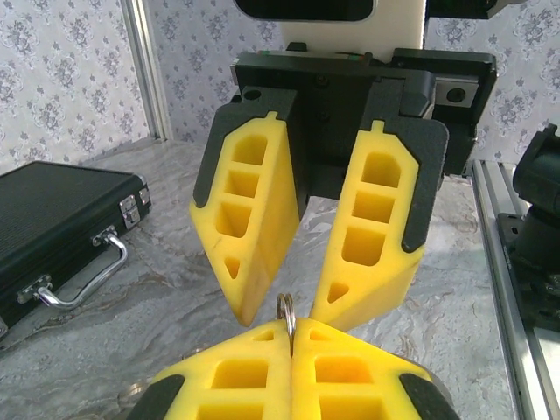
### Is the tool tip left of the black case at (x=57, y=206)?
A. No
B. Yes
A

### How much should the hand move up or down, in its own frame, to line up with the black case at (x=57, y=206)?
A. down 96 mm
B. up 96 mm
A

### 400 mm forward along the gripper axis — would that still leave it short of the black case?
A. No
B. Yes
A

